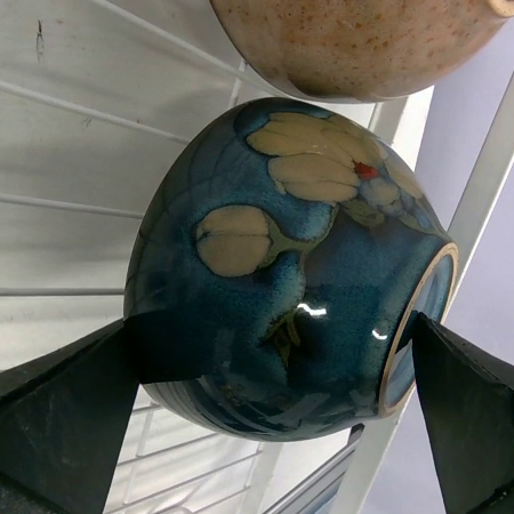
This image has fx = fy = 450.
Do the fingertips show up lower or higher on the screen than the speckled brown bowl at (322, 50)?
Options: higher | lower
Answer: lower
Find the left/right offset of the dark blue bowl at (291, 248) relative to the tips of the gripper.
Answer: 0.5 centimeters right
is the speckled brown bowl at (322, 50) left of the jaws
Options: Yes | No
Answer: No
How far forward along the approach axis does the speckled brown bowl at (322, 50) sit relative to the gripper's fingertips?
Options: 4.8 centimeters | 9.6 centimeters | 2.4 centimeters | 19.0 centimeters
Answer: 4.8 centimeters
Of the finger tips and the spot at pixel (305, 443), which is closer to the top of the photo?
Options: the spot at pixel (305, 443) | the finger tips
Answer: the finger tips
